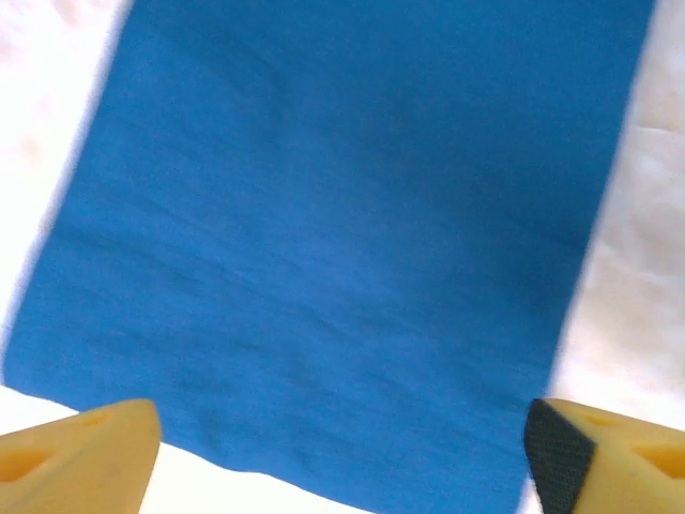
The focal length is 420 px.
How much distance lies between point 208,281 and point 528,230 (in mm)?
168

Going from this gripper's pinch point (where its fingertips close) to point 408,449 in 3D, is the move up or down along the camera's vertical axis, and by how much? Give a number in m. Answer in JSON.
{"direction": "down", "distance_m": 0.061}

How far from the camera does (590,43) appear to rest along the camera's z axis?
21.5cm

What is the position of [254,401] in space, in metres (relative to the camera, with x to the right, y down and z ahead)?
(-0.047, 0.073, 0.221)

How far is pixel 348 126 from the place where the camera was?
218mm

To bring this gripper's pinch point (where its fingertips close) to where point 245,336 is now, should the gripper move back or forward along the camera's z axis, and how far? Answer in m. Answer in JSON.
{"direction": "forward", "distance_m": 0.125}

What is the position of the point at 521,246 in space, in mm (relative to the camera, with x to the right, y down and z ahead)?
(92, -8, 216)

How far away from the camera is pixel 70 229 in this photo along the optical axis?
22.7 centimetres

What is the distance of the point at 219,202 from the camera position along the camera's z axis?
21.9 cm

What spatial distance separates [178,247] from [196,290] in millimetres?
24

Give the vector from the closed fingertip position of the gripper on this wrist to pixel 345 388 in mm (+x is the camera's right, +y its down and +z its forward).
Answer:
(1, 30, 123)

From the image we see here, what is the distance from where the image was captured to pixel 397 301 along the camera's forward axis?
0.217m

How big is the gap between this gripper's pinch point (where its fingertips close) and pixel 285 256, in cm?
13.4

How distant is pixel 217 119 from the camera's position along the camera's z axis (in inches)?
8.61

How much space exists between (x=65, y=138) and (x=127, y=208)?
64 millimetres

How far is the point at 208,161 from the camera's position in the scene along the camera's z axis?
218 mm

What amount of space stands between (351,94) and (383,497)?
0.690 feet

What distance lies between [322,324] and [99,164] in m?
0.149

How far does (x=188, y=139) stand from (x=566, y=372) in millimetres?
233

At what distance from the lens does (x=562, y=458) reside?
80 millimetres

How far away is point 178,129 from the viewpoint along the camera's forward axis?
0.219 m

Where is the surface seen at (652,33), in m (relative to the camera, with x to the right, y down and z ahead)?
(0.164, -0.120, 0.220)
